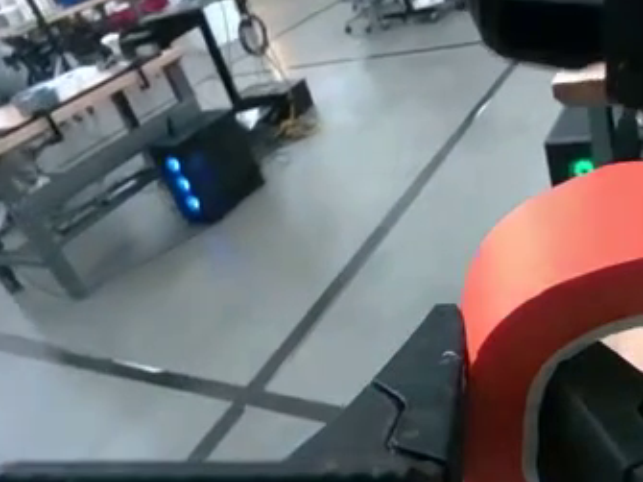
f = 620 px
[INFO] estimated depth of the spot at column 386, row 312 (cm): 238.8
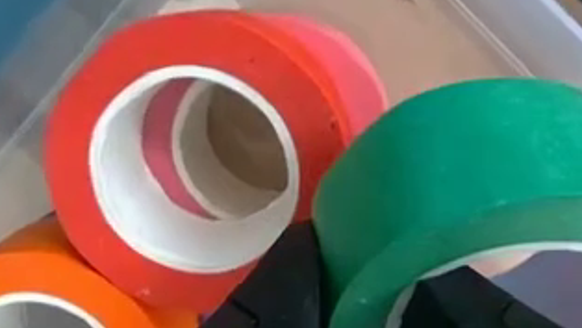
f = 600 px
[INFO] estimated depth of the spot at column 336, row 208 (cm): 9.3
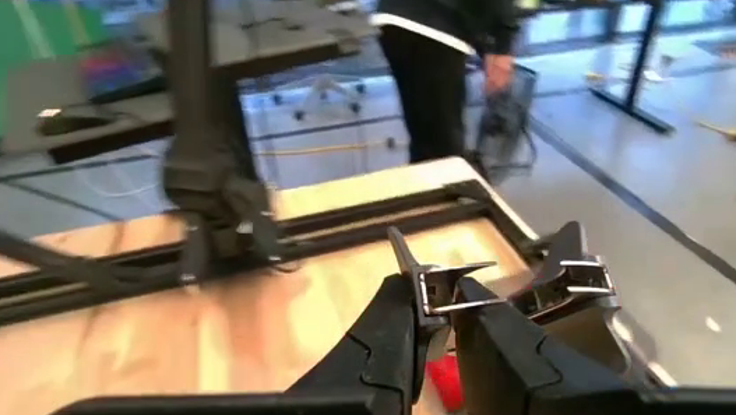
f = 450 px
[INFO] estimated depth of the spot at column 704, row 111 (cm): 291.7
